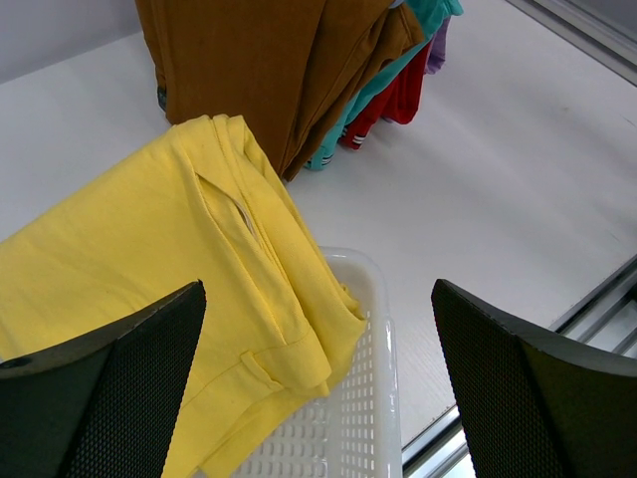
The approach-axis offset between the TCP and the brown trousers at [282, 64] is 0.228m.
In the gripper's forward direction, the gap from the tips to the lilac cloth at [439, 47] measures 0.368m.
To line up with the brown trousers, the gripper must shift left.
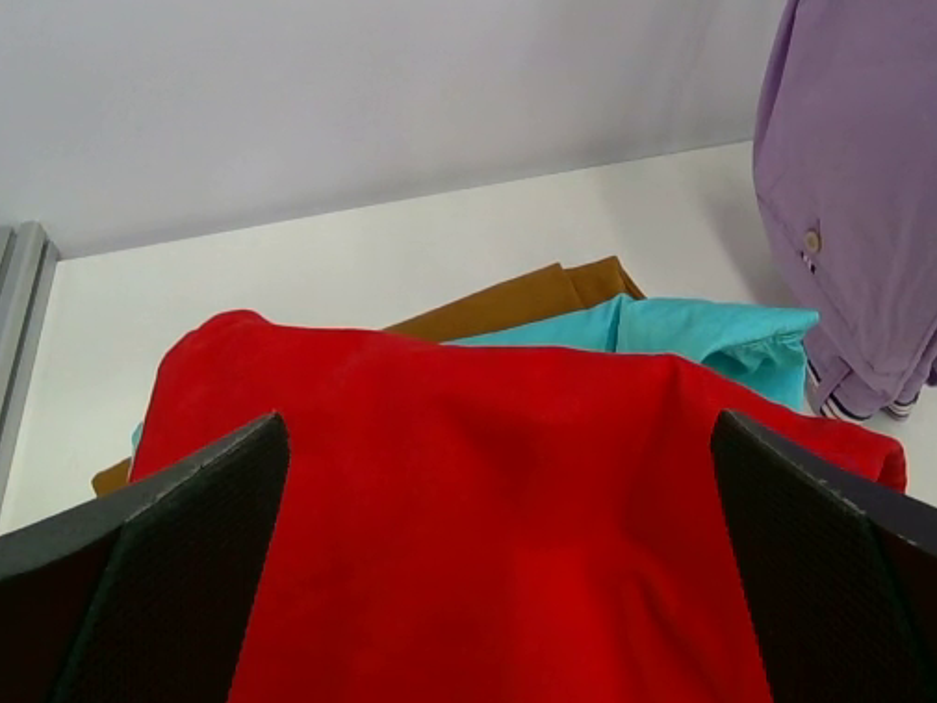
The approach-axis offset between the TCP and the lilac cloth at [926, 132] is 0.233m.
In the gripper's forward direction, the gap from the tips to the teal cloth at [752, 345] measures 0.075m.
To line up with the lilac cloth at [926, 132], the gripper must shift right.
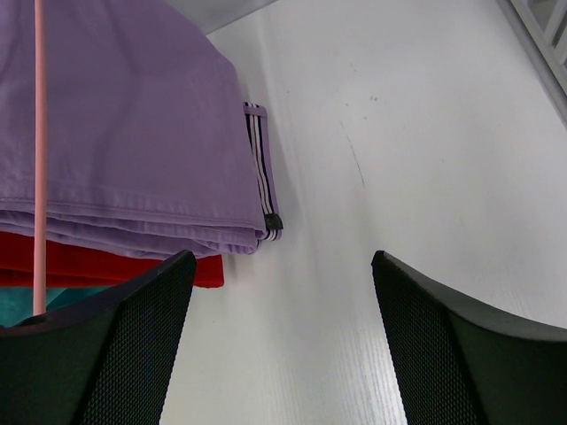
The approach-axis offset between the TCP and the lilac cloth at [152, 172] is 0.100m.
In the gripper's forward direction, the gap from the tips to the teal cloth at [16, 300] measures 0.018m.
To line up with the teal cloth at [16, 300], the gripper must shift left.
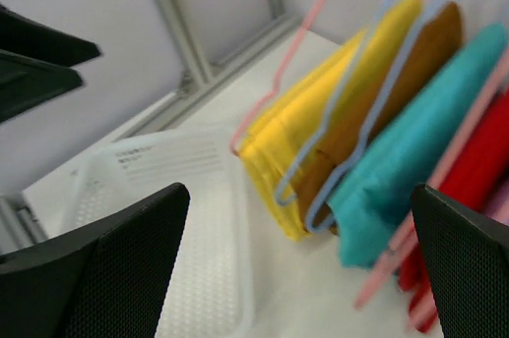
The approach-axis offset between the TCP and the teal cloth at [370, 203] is 0.081m.
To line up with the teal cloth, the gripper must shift right.
